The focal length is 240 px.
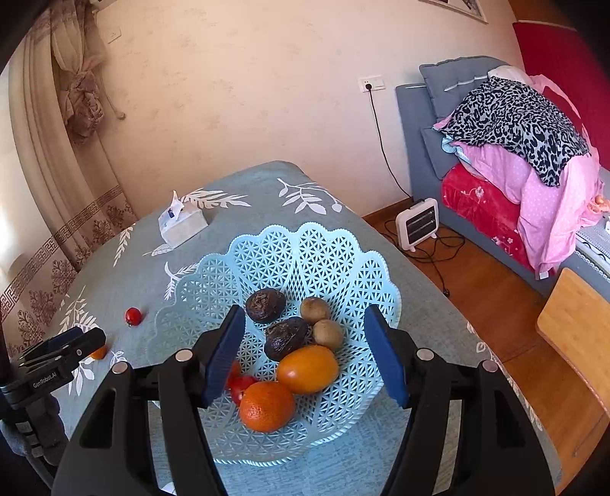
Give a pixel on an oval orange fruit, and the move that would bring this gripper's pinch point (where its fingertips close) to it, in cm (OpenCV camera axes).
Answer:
[307, 368], offset (0.2, 4.2, 1.3)

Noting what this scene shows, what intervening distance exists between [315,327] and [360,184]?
1362 mm

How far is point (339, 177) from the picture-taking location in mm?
1341

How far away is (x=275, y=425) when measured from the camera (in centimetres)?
11.2

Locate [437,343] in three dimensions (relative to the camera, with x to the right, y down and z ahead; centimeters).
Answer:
(10.6, 7.3, 15.1)

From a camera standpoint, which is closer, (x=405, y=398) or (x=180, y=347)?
(x=405, y=398)

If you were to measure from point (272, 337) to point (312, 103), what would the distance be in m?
1.255

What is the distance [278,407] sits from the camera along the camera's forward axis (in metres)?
0.118

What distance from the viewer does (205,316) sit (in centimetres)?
22.3

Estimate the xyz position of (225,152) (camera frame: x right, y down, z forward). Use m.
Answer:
(-0.393, -0.504, 1.091)

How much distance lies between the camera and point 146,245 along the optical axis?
0.479m

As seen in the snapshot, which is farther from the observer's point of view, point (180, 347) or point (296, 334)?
point (180, 347)

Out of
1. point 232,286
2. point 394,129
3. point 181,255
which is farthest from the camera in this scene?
point 394,129

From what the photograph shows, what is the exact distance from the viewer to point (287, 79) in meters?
0.984

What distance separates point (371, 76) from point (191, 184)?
1.209 meters

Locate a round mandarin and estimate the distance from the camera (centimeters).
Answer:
(267, 405), 11.7 centimeters

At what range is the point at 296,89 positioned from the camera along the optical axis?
3.354 feet

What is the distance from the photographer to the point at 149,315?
284 millimetres

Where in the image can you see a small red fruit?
[241,384]

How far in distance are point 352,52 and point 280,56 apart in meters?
0.421
